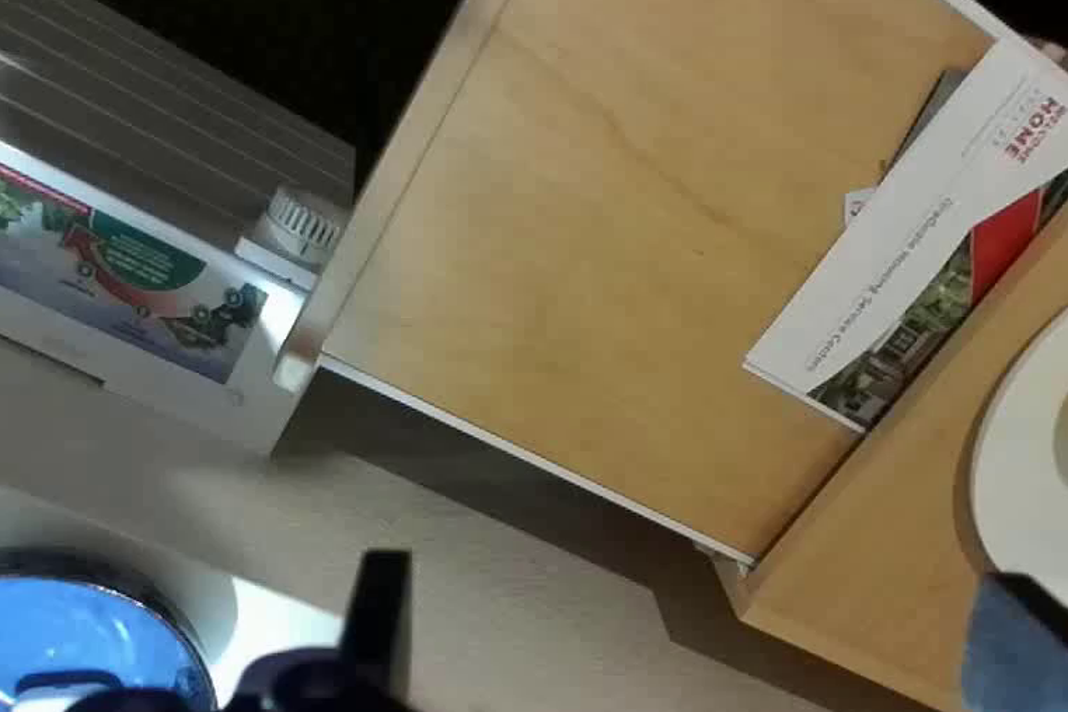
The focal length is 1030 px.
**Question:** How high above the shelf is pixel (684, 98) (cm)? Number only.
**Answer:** 0.0

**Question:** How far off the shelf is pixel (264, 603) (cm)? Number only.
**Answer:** 3.5

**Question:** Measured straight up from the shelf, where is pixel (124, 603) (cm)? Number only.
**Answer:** 6.4

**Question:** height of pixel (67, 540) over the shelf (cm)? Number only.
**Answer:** 4.0

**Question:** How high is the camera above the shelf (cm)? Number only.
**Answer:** 57.3

